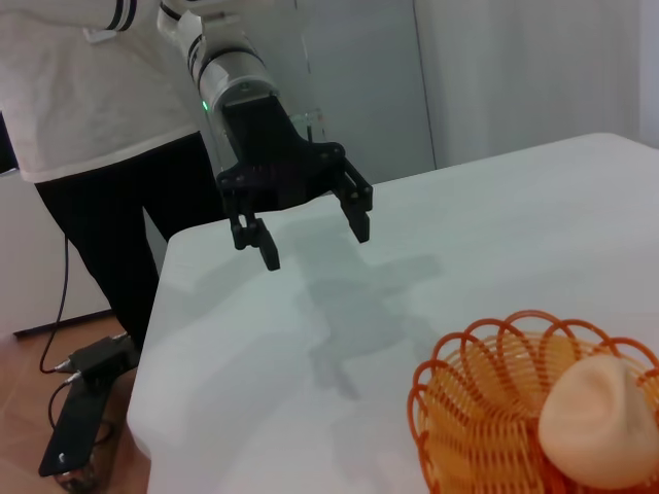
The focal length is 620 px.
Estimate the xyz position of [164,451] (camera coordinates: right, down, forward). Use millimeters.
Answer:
(-113, 134, 414)

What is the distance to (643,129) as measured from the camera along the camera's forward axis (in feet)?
2.759

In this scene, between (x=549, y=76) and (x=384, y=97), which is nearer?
(x=549, y=76)

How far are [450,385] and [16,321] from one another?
79.18 inches

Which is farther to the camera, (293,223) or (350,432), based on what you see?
(293,223)

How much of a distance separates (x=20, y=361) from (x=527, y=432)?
2.002 meters

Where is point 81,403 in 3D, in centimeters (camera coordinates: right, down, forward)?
(-64.1, 39.1, 158.7)

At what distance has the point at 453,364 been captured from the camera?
366mm

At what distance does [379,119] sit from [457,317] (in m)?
1.406

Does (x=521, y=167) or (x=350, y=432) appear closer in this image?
(x=350, y=432)

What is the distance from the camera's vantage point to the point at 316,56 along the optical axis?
5.753 ft

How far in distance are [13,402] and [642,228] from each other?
1.761 meters

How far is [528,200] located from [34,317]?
181.3 centimetres

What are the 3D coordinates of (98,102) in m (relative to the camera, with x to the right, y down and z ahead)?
(-0.419, -0.259, 1.109)

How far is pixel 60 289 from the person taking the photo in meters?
1.994

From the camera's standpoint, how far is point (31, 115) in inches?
42.27

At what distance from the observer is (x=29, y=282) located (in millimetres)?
1979

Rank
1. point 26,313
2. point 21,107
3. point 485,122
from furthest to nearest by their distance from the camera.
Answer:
point 26,313
point 485,122
point 21,107

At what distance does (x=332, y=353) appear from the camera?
486 millimetres

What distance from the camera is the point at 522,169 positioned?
78.7 cm

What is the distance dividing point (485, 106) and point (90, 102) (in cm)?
81.6

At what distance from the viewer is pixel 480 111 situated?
1.424 meters

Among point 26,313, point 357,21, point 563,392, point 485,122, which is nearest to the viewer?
point 563,392
